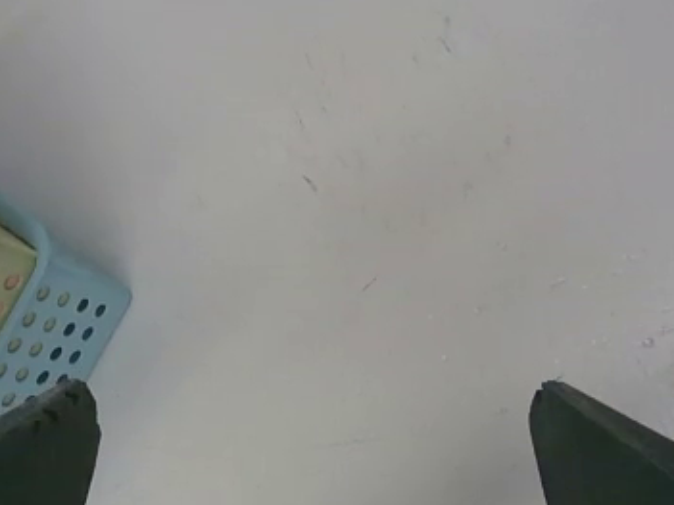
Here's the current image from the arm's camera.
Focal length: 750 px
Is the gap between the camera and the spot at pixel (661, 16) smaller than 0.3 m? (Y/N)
N
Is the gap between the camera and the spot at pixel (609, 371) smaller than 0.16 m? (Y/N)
N
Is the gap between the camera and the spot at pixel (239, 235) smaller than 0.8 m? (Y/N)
Y
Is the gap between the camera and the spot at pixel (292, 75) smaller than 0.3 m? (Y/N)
N
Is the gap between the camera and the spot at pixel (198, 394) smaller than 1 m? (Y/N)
Y
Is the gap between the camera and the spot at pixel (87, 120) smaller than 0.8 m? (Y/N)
Y
